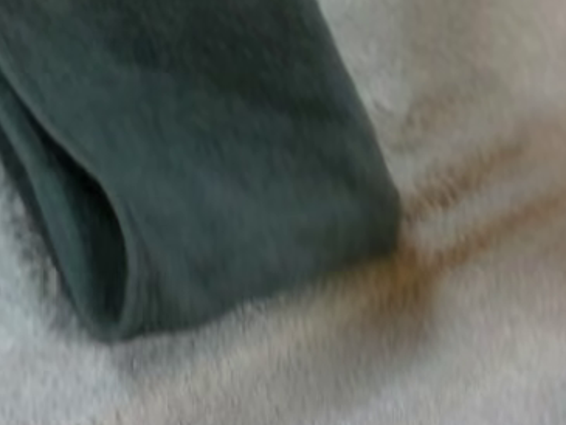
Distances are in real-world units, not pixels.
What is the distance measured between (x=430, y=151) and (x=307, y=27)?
8.2 cm

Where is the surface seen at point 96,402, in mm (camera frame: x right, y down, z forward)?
(-59, 60, 298)

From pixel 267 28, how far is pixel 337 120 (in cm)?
4.5

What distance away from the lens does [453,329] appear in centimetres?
40.4

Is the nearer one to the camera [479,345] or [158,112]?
[158,112]

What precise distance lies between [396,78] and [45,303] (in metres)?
0.198

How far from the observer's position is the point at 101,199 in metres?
0.310

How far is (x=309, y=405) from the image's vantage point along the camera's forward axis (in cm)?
34.7

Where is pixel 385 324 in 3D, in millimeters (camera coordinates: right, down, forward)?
(42, 46, 380)

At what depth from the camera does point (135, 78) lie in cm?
33.7

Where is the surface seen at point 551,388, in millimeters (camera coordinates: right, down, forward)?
(124, 82, 432)

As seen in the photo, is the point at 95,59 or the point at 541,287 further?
the point at 541,287

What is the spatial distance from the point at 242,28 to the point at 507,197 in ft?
0.520

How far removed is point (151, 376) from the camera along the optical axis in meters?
0.311

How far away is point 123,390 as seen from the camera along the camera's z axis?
0.998ft

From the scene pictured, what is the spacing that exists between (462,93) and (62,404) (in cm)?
24.8

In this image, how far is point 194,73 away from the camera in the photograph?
352 mm

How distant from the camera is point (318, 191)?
0.363 metres

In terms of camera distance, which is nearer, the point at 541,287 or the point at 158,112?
the point at 158,112

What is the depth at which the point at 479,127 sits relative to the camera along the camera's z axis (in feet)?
1.476

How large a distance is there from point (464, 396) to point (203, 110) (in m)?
0.163
